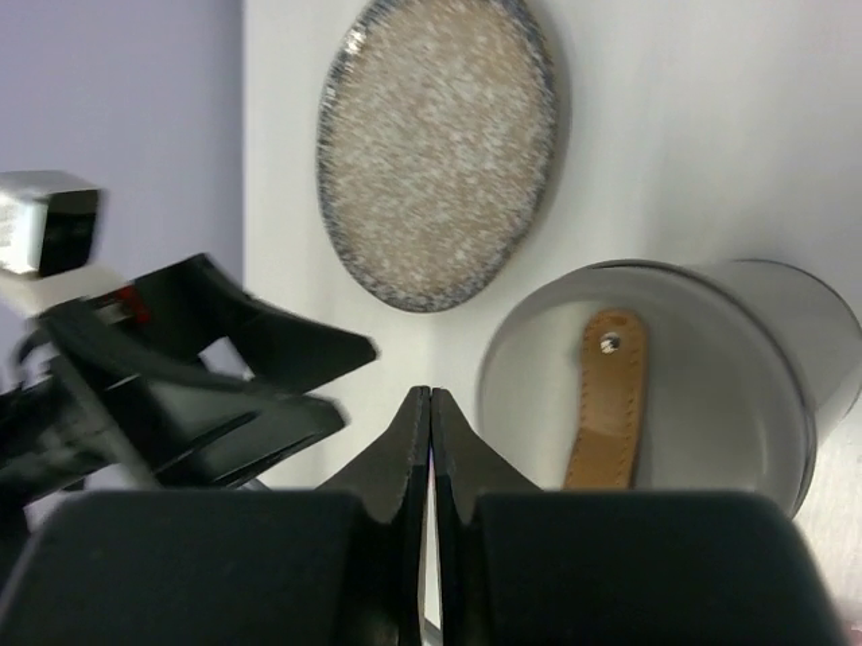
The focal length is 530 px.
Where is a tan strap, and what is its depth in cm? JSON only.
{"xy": [606, 397], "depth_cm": 16.6}
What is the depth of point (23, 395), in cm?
26.1
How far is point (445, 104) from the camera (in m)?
0.416
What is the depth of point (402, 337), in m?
0.495
